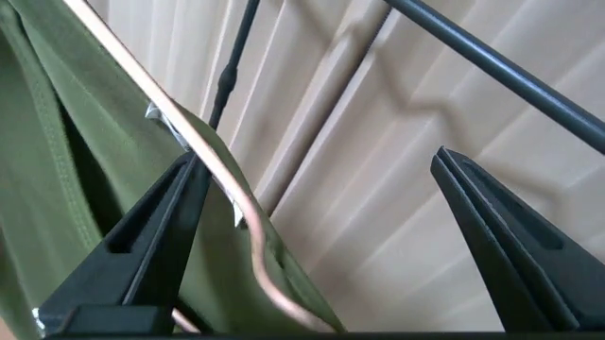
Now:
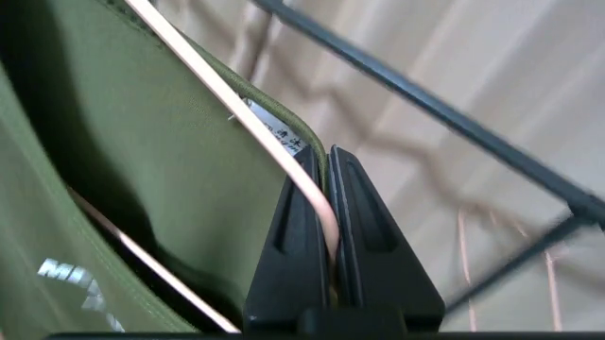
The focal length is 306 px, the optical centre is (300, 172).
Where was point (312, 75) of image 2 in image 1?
[417, 82]
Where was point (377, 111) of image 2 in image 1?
[492, 133]
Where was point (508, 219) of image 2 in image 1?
out of view
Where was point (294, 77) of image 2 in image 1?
[395, 83]
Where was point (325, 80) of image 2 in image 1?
[432, 90]
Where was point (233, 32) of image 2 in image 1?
[334, 27]
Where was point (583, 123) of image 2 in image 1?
out of view
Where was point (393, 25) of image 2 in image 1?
[538, 34]
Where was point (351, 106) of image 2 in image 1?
[459, 122]
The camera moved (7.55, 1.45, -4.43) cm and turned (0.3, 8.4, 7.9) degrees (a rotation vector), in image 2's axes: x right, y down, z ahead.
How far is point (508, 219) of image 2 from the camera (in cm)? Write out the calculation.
Match in image 1: out of view, so can't triangulate
Estimated depth ≈ 53.4 cm
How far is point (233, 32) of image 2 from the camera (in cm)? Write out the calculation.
Match in image 1: (334, 27)
Lens distortion: small
Without the rotation = (334, 27) rotated by (-0.3, -8.4, -7.9) degrees = (269, 29)
Shift in x = 269 - 233 = 36 px
Pixels from centre = 269 - 300 = -31 px
Depth = (focal length * move right - pixels from centre * move ahead) / shift = (306 * 7.55 - (-31) * (-4.43)) / 36 = (2310.3 - 137.33) / 36 = 2172.97 / 36 = 60.4 cm
